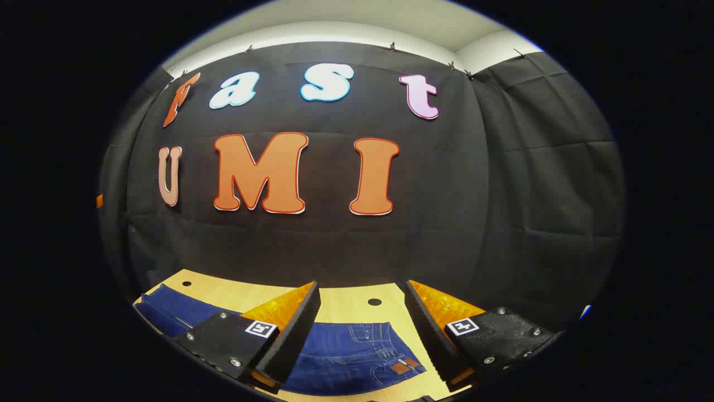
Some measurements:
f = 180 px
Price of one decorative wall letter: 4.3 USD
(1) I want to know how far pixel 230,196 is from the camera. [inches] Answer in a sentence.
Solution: In camera coordinates, pixel 230,196 has a depth of 20.0 inches.
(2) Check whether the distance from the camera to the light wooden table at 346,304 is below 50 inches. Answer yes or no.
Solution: Yes
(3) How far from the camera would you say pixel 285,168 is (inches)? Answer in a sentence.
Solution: The distance between the camera and pixel 285,168 comes out to 21.1 inches.
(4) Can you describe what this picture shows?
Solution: A fisheye view shows a two-fingered gripper over a light wooden table with denim jeans on it, in front of a black curtain decorated with large letters spelling "Fast UMI".
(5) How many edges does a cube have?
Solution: A cube has 12 edges.
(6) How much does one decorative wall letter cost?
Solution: One decorative wall letter costs 4.3 USD.
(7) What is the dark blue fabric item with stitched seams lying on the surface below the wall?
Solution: It looks like a pair of denim jeans.
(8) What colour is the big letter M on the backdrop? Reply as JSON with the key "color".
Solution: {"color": "orange"}
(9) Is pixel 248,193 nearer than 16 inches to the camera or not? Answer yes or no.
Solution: No
